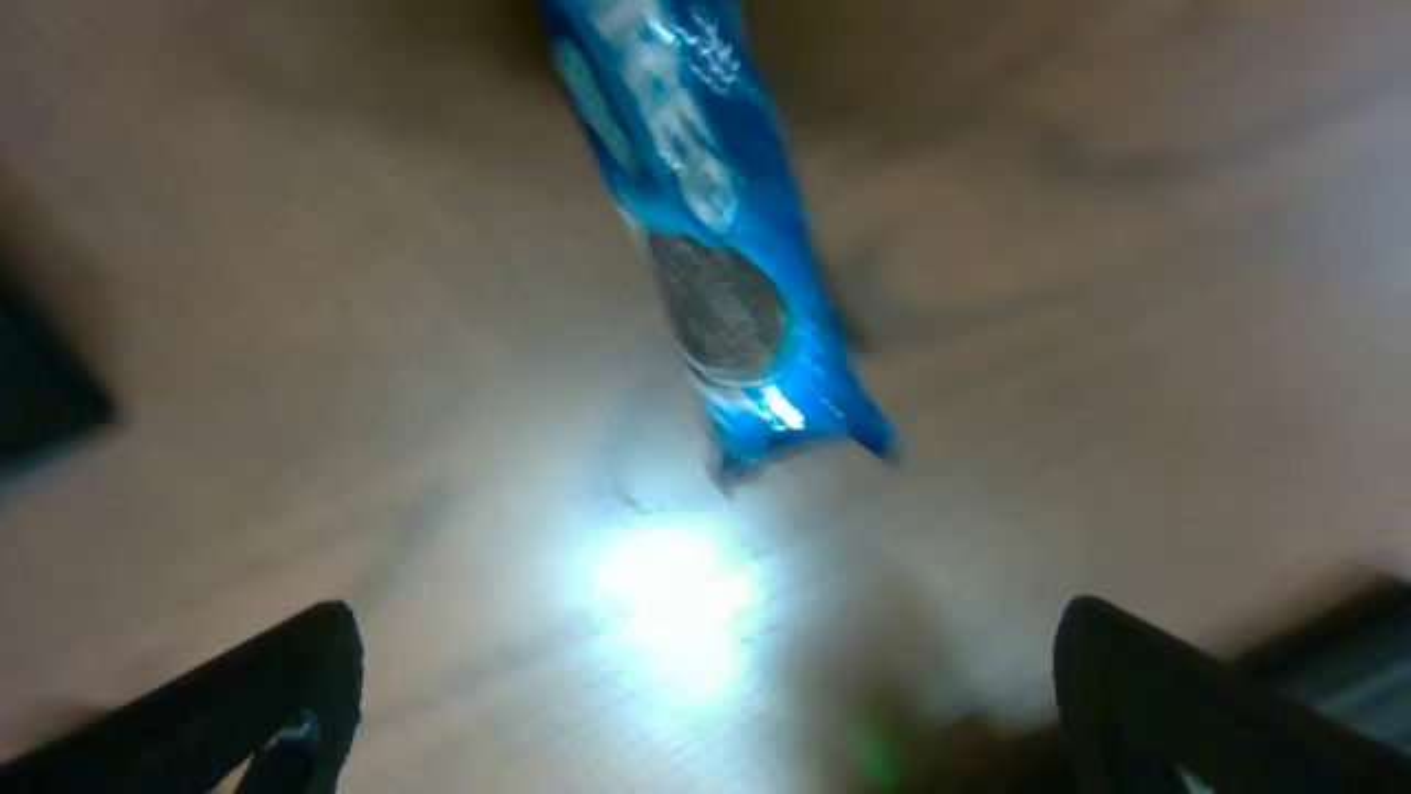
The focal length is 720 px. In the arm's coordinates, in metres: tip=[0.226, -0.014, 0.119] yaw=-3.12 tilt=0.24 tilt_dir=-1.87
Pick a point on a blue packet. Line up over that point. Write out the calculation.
Blue packet: at (669, 98)
Going straight down, the gripper lands at: (669, 421)
Offset right in the image ≈ 0.000 m
Offset up in the image ≈ 0.087 m
Image right, in the arm's axes = (cos(yaw), sin(yaw)) = (cos(-3.12), sin(-3.12)) = (-1.000, -0.022)
Image up, in the arm's axes = (-sin(yaw), cos(yaw)) = (0.022, -1.000)
Move = offset right × image right + offset up × image up = 0.000 × (-1.000, -0.022) + 0.087 × (0.022, -1.000) = (0.002, -0.087) m
New position = tip + move = (0.226, -0.014) + (0.002, -0.087) = (0.228, -0.101) m
Distance to move = √(0.002² + (-0.087)²) = 0.087 m
Lined up before moving (within 0.02 m)? 0.087 ≥ 0.02, so no
